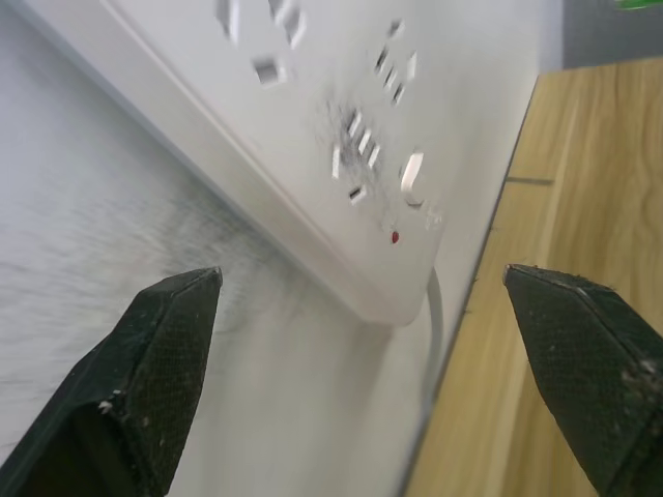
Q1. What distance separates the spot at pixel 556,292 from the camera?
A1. 8.1 centimeters.

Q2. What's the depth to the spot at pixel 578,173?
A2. 39.8 centimeters.

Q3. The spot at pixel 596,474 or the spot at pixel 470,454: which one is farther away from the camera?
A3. The spot at pixel 470,454.

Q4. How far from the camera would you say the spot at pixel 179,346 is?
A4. 7.4 centimeters.

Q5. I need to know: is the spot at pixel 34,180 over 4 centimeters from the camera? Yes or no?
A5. Yes.

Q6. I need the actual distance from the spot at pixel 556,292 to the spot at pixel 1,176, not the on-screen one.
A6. 11.4 centimeters.

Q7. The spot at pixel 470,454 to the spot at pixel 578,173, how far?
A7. 29.0 centimeters.

